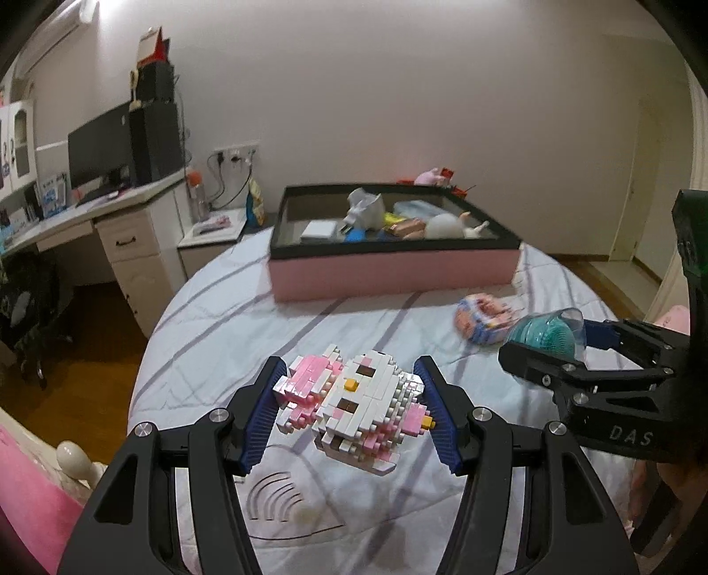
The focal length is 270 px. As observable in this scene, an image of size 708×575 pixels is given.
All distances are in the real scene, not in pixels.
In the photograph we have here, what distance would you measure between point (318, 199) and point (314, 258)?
0.736 feet

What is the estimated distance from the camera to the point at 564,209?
1.646m

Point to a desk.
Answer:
[89,212]

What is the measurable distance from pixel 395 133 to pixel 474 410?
4.847 ft

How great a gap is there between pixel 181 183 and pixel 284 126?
576 millimetres

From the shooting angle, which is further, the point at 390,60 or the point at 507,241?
the point at 390,60

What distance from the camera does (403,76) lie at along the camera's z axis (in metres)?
1.065

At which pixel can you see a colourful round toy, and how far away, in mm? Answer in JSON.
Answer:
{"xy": [485, 321], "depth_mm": 208}

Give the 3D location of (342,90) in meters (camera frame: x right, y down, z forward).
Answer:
(-0.025, -0.993, 1.083)

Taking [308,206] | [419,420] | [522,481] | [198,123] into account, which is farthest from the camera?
[198,123]

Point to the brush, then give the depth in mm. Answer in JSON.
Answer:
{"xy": [540, 332], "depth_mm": 125}

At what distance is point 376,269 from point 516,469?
0.678ft

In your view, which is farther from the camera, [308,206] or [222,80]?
[222,80]

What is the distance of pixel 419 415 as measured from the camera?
0.085 m

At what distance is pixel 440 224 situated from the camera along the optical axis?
270 millimetres

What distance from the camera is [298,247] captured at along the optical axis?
9.31 inches

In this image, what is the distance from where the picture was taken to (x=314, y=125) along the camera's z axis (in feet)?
3.846

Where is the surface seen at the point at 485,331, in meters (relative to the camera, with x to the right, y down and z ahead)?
(0.115, 0.033, 0.205)

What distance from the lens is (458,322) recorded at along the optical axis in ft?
0.759

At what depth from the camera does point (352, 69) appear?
1020 millimetres
